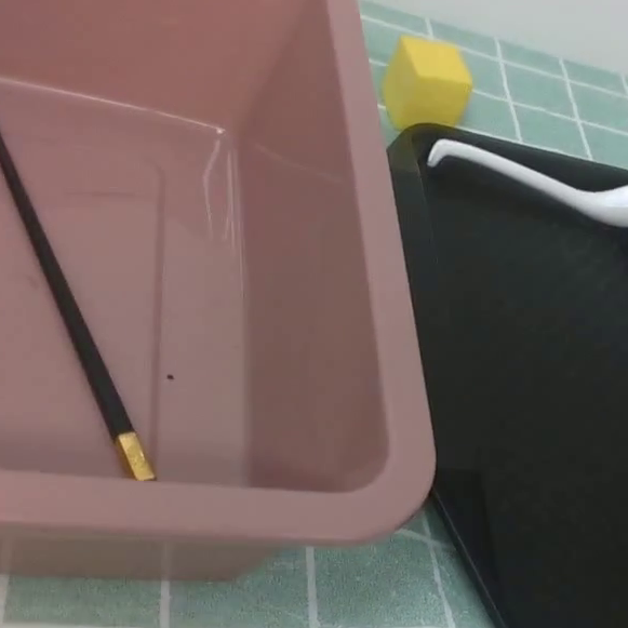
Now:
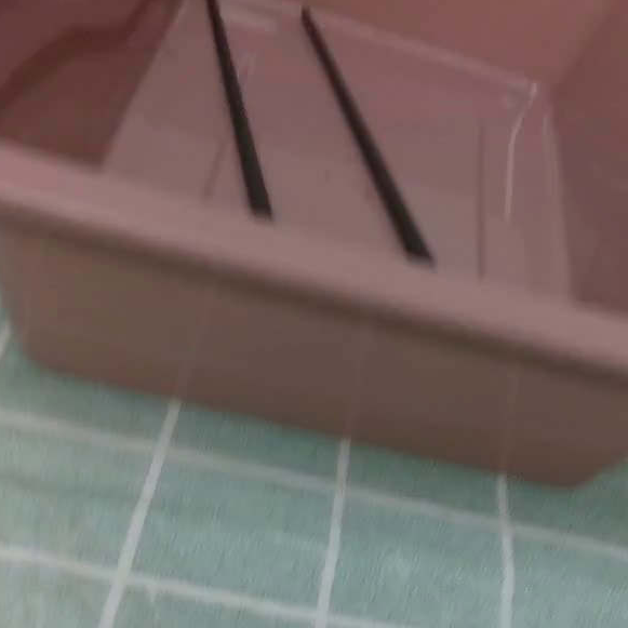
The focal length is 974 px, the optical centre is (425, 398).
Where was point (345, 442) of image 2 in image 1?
[3, 577]
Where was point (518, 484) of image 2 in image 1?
[180, 586]
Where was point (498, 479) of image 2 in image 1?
[162, 584]
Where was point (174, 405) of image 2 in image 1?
out of view
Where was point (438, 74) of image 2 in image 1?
[118, 130]
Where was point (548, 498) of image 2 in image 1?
[210, 594]
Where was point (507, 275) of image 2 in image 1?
[182, 357]
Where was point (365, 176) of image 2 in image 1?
[34, 268]
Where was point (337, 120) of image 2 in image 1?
[4, 205]
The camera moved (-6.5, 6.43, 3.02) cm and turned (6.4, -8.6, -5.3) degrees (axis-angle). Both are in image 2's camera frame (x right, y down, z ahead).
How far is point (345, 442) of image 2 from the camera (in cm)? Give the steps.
Same point in image 1: (3, 577)
Lens distortion: small
Corrected for the turn = (3, 577) rotated by (-6.4, 8.6, 5.3) degrees = (140, 647)
Parallax in x = 140 - 345 = -205 px
Pixels from centre = 140 - 425 = -285 px
Depth = (focal length × move right - pixels from centre × move ahead) / parallax = (974 × (-6.5) - (-285) × 3.02) / (-205) = (-6331 - (-860.7)) / (-205) = -5470.3 / (-205) = 26.7 cm
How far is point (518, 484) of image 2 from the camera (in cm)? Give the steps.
Same point in image 1: (180, 586)
Lens distortion: small
Corrected for the turn = (180, 586) rotated by (-6.4, 8.6, 5.3) degrees = (305, 678)
Parallax in x = 305 - 518 = -213 px
Pixels from centre = 305 - 425 = -120 px
Depth = (focal length × move right - pixels from centre × move ahead) / parallax = (974 × (-6.5) - (-120) × 3.02) / (-213) = (-6331 - (-362.4)) / (-213) = -5968.6 / (-213) = 28.0 cm
